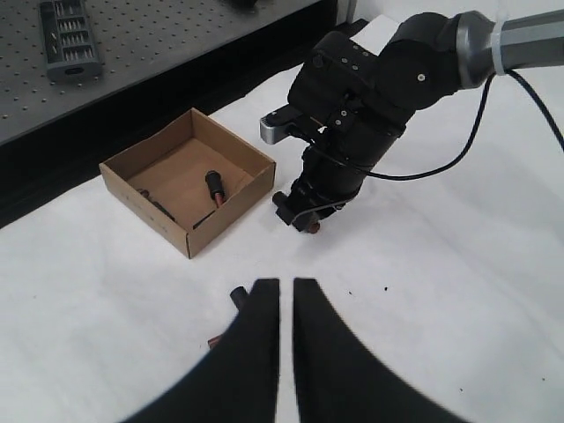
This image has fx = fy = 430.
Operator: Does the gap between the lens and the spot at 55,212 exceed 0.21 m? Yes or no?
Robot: Yes
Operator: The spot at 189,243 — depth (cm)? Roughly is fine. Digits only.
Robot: 47
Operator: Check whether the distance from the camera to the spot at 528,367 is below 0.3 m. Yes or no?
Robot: No
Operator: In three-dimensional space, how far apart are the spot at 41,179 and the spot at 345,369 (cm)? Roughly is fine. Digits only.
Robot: 57
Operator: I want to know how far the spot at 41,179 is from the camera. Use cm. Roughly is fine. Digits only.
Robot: 55
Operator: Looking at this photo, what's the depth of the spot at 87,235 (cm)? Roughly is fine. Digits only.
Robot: 50
